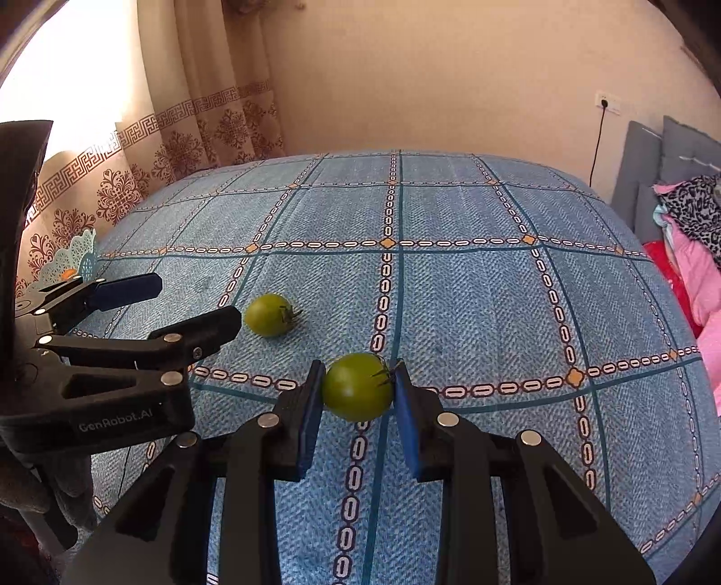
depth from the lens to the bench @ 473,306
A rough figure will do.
It's roughly 18cm from the lens.

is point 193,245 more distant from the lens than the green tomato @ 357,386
yes

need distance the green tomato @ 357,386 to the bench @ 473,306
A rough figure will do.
It comes to 11cm.

